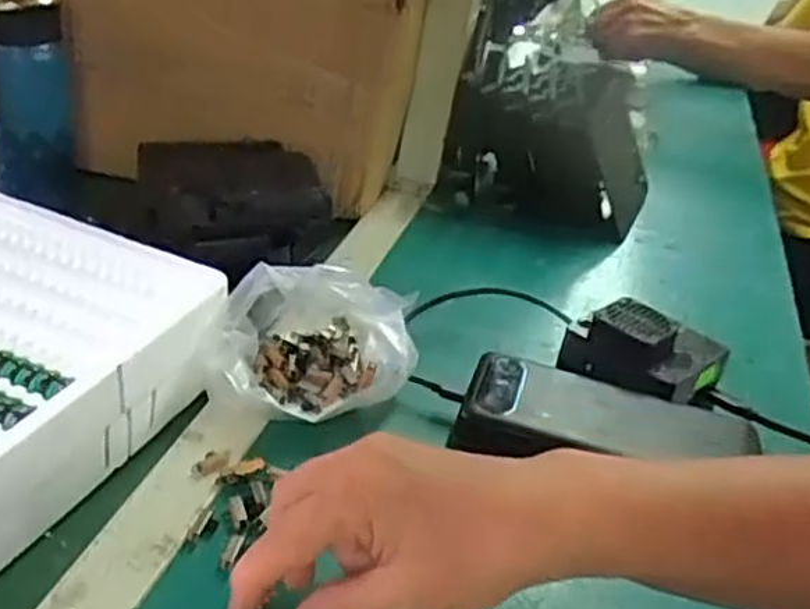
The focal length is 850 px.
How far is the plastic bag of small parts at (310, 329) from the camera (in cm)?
49.1
